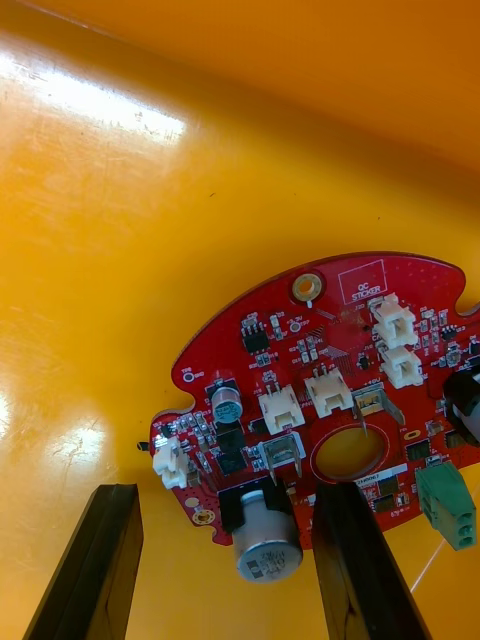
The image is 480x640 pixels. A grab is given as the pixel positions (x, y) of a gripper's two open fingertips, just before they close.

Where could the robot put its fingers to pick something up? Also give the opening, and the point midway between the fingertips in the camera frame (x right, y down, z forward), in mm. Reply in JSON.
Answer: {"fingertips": [[178, 527], [333, 492]], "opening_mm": 41, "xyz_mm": [7, 51, 100]}

